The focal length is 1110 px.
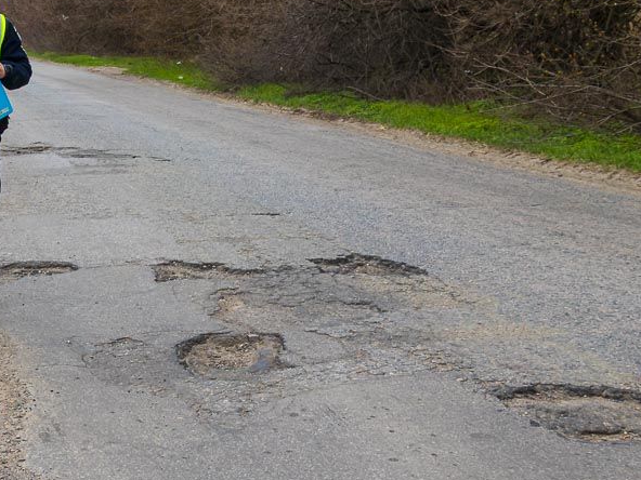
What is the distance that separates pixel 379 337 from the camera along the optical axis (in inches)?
209

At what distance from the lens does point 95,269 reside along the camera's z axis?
21.6ft

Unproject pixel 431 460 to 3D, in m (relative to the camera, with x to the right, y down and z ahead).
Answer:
(0.38, 0.76, 3.97)

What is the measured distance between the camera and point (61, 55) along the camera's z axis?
47.6 metres

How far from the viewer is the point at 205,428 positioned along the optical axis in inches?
165

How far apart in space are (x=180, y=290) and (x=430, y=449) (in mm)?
2427

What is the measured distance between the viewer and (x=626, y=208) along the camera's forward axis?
948cm

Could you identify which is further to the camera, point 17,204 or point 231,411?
point 17,204

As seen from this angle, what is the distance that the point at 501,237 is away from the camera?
308 inches

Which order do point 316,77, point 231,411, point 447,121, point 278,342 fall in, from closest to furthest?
point 231,411 < point 278,342 < point 447,121 < point 316,77

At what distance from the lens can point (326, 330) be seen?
542cm

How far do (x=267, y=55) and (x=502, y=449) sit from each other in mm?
19656

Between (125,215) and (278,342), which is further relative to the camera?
(125,215)

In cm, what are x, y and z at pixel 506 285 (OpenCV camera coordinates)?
(102, 25, 635)

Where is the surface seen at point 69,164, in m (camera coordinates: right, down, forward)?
(-2.54, -0.76, 11.09)

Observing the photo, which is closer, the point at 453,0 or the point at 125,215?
the point at 125,215

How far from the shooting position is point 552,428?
4.29 meters

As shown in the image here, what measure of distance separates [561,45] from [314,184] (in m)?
7.29

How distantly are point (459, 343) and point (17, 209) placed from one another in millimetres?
4534

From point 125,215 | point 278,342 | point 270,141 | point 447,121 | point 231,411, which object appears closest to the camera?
point 231,411

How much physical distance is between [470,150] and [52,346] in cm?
963

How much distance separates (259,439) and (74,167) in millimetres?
7369

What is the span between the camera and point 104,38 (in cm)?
4240
